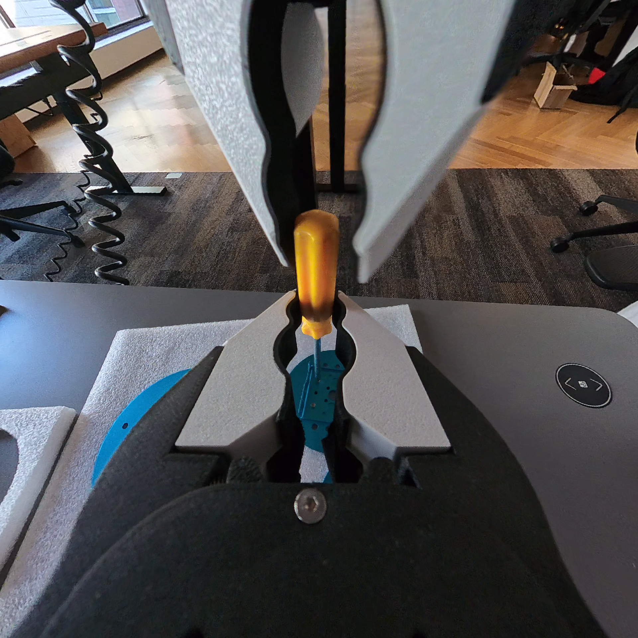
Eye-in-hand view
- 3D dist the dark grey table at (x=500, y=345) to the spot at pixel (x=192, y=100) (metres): 3.890
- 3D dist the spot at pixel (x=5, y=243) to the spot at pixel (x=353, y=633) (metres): 2.416
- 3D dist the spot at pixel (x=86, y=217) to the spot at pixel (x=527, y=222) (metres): 2.540
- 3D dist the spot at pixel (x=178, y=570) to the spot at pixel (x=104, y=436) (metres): 0.217
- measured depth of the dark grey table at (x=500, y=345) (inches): 8.8
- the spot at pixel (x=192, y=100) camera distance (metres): 2.896
